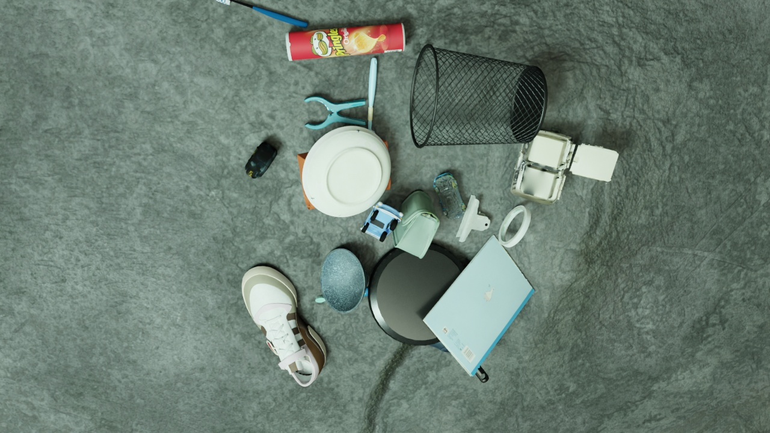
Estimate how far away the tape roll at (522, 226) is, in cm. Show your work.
Edges: (525, 206), (503, 246)
Real size parallel to the image plane ≈ 9.5 cm
Apparent size = √((525 - 503)² + (246 - 206)²) = 46 px
Focal length ≈ 550 px
Distance = focal length · real size / apparent size = 550 · 9.5 / 46 = 113.6 cm
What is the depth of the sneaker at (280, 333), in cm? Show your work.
Edges: (254, 266), (314, 381)
Real size parallel to the image plane ≈ 28.0 cm
Apparent size = √((314 - 254)² + (381 - 266)²) = 130 px
Distance = focal length · real size / apparent size = 550 · 28.0 / 130 = 118.5 cm
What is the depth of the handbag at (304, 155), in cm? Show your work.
Edges: (297, 163), (389, 147)
Real size parallel to the image plane ≈ 18.5 cm
Apparent size = √((389 - 297)² + (163 - 147)²) = 93 px
Distance = focal length · real size / apparent size = 550 · 18.5 / 93 = 109.4 cm
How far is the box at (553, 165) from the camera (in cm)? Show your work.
Edges: (520, 151), (611, 179)
Real size parallel to the image plane ≈ 19.2 cm
Apparent size = √((611 - 520)² + (179 - 151)²) = 95 px
Distance = focal length · real size / apparent size = 550 · 19.2 / 95 = 111.2 cm
